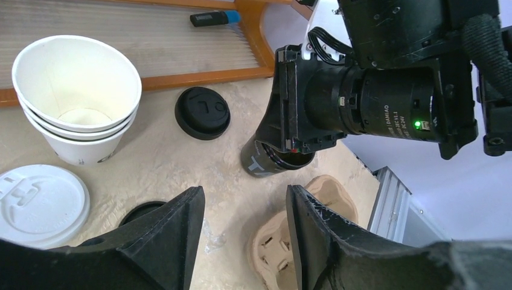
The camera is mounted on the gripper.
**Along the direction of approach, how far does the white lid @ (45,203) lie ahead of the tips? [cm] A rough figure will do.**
5 cm

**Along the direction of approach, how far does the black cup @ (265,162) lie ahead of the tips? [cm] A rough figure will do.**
15 cm

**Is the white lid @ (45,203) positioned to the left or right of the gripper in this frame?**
left

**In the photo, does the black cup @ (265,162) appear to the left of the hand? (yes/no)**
no

